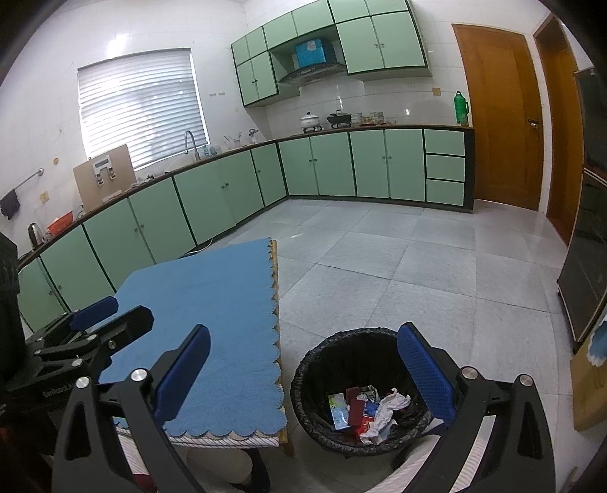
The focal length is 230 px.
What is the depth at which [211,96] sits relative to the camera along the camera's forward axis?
7.182ft

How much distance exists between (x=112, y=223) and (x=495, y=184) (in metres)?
3.570

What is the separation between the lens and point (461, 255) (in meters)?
1.253

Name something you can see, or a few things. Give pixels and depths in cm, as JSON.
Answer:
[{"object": "blue-green packet", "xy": [339, 412], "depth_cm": 57.3}, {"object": "black-lined trash bin", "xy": [360, 387], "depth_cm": 63.5}]

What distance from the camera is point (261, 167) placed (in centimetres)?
243.8

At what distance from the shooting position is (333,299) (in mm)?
1179

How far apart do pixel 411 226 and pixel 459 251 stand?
0.494 meters

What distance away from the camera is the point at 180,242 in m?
1.842

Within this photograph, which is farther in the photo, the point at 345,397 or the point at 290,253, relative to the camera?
the point at 290,253

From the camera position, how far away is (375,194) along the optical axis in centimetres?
219.6

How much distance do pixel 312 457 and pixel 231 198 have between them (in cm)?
217.7

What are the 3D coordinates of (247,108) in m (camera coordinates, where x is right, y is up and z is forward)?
(-0.774, 2.064, 2.666)

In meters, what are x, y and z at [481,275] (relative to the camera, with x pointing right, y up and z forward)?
(1.024, -0.101, 1.049)

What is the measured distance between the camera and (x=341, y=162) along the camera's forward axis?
222.8 cm

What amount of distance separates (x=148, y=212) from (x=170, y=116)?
1.235 meters

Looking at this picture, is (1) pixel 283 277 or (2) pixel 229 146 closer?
(1) pixel 283 277

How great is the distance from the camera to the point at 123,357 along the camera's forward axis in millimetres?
345

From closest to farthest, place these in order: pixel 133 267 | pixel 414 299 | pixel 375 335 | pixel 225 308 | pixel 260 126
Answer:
pixel 225 308, pixel 375 335, pixel 414 299, pixel 133 267, pixel 260 126
